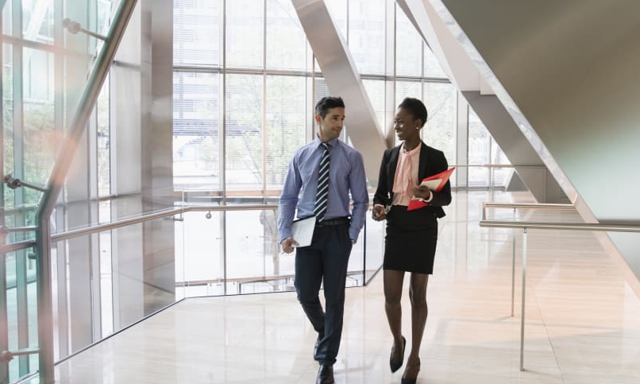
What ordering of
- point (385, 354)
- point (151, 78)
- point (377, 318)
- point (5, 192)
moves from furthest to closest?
1. point (151, 78)
2. point (377, 318)
3. point (385, 354)
4. point (5, 192)

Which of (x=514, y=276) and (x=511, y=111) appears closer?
(x=511, y=111)

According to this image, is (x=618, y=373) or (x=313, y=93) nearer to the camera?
(x=618, y=373)

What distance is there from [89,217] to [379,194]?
15.9 feet

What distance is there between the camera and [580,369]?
3590 millimetres

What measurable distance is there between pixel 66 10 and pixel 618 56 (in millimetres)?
3081

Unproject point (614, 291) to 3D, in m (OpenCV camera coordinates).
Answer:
(2.37, 0.80, 4.76)

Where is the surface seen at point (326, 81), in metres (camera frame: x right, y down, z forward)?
(0.14, -2.20, 11.87)

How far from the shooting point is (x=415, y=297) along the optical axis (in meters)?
3.47

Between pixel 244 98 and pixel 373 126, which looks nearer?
pixel 373 126

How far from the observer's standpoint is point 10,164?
3.32m

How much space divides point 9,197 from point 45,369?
3.29 ft

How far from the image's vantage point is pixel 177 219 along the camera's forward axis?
5552 millimetres

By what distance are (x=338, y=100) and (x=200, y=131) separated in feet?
39.0

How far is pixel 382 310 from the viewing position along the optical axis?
5.04 metres

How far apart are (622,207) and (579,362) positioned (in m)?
1.03

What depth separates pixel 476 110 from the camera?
45.1 feet

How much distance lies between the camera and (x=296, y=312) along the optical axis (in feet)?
16.3

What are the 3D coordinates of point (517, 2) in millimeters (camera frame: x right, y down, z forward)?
(1160, -1111, 3488)

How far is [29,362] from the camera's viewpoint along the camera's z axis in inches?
143

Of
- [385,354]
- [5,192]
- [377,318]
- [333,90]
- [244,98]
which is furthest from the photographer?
[244,98]

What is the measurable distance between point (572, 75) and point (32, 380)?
142 inches

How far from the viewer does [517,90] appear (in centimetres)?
351
